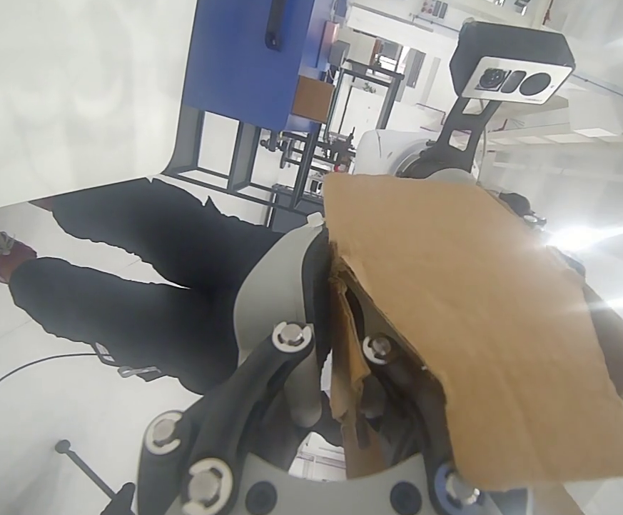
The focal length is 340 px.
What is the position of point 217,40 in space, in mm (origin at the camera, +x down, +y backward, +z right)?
(-370, -590, -161)

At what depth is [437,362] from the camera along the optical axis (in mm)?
77

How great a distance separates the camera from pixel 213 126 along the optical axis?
2.33 meters

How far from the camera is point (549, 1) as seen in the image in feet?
16.06

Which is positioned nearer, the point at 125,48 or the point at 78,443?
the point at 125,48

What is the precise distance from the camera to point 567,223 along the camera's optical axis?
5.72 m

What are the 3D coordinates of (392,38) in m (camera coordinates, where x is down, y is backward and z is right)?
(-3.858, -5.894, 1.428)

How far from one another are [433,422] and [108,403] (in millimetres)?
2519

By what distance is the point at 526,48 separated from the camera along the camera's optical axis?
0.18 meters

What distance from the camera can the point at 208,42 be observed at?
0.59m

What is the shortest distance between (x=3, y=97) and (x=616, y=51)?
23.690 ft

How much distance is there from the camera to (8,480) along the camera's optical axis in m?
1.41

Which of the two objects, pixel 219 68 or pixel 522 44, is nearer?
pixel 522 44

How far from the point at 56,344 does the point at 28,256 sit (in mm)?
778

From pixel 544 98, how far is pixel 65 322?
1.00 meters

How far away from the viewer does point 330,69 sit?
0.99 meters

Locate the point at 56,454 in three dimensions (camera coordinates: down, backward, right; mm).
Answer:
(985, -1707, -1279)

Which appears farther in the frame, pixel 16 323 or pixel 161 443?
pixel 16 323

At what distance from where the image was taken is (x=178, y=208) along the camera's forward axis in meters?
0.83

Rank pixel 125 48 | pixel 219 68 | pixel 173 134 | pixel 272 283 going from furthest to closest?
pixel 219 68, pixel 173 134, pixel 125 48, pixel 272 283

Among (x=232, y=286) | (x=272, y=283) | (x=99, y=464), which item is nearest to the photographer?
(x=272, y=283)

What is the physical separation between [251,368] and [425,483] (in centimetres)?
4.4

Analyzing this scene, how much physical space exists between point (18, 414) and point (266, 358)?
1899 mm
